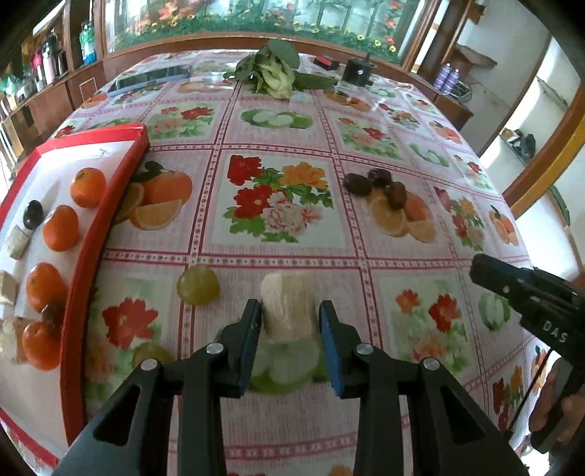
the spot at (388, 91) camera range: 0.402 meters
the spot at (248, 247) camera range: 0.149 meters
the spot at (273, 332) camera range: 0.108 meters
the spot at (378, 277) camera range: 0.157 meters
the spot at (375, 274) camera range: 0.158 meters
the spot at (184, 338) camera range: 0.113 meters
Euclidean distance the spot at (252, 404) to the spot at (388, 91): 0.601 meters
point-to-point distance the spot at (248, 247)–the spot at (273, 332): 0.063 meters
